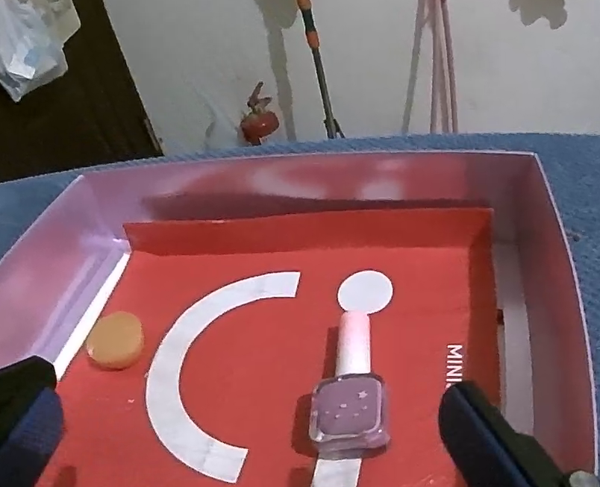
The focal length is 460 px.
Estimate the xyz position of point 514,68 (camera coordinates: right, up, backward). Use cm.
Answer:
(68.7, 54.6, -125.7)

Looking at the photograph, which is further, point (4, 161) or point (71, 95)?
point (71, 95)

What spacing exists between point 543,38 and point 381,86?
0.563 meters

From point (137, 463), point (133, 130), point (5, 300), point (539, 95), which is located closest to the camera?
point (137, 463)

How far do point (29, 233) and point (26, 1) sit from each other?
1022 mm

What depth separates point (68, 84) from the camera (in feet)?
3.845

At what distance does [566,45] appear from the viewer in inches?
45.63

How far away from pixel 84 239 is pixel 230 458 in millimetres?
212

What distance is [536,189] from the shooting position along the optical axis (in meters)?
0.220

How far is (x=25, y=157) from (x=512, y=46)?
4.694 ft

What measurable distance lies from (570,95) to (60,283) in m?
1.528

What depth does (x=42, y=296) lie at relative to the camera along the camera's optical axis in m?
0.286

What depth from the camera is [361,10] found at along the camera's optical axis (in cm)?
124.2

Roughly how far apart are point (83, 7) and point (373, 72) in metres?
0.958

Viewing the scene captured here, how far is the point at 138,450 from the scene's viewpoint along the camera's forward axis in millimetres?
213

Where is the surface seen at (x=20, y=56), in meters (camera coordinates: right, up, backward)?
(-0.650, 0.456, -0.874)

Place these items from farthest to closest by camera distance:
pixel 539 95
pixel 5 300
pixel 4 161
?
pixel 539 95, pixel 4 161, pixel 5 300

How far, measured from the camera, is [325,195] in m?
0.283

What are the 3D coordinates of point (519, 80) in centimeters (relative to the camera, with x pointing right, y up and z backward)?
(71.0, 51.5, -127.9)

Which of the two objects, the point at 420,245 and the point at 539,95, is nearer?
the point at 420,245

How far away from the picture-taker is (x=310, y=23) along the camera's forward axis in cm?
116.4

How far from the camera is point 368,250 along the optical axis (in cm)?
28.8

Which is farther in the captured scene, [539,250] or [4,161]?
[4,161]
